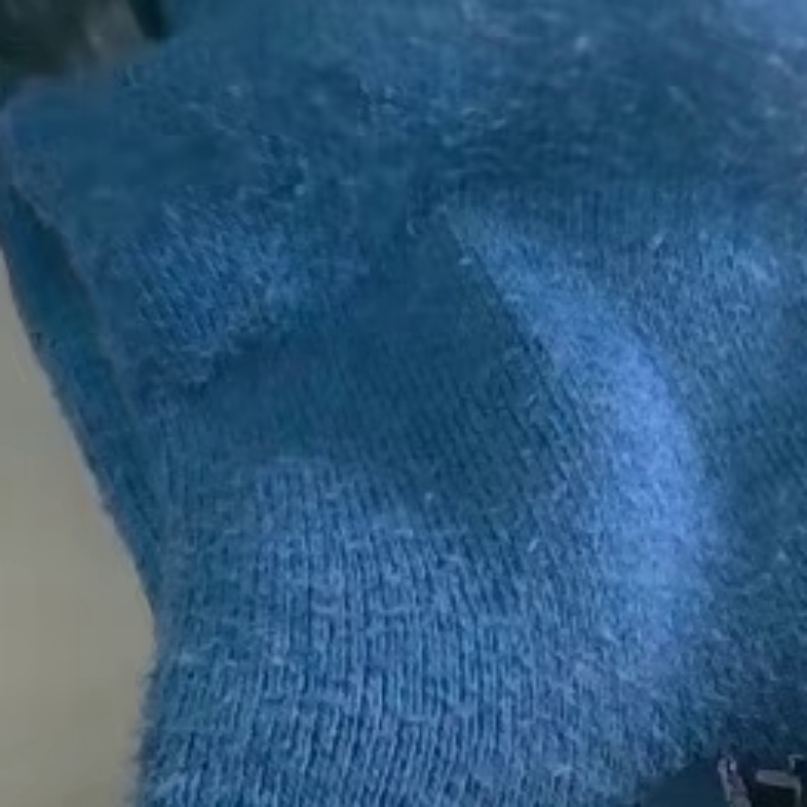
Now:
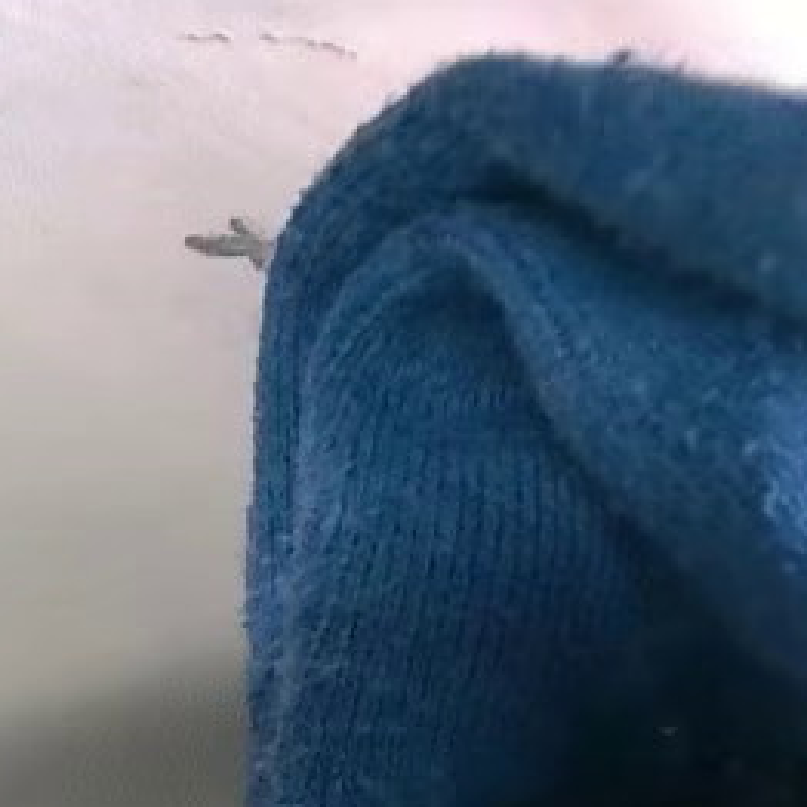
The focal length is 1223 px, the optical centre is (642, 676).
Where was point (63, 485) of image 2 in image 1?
out of view
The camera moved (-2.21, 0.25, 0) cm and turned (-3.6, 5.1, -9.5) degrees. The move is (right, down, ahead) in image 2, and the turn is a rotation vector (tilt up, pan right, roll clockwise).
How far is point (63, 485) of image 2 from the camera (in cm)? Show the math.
Same point in image 1: out of view, so can't triangulate
Estimated depth: about 9.6 cm
